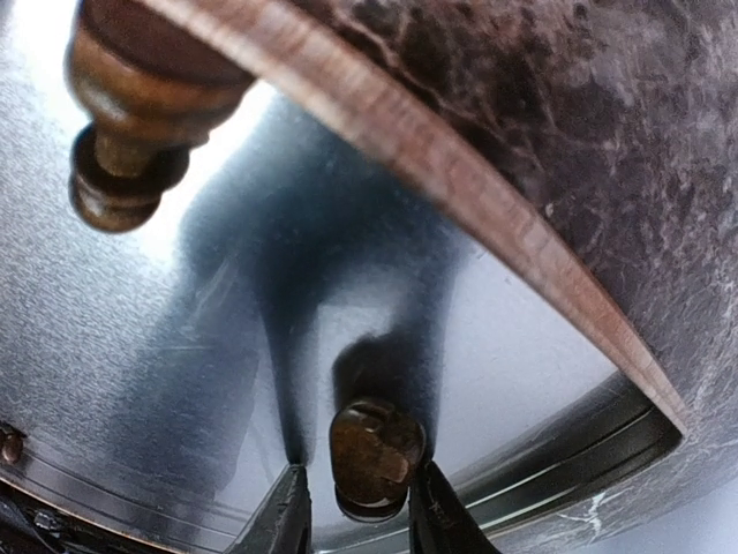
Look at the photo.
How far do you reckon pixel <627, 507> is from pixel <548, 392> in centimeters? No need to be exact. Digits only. 17
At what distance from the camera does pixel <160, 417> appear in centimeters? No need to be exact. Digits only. 8
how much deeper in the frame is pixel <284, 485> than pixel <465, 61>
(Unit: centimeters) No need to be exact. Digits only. 4
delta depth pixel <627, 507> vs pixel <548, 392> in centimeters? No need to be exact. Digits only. 8
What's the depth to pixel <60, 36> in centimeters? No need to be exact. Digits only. 3
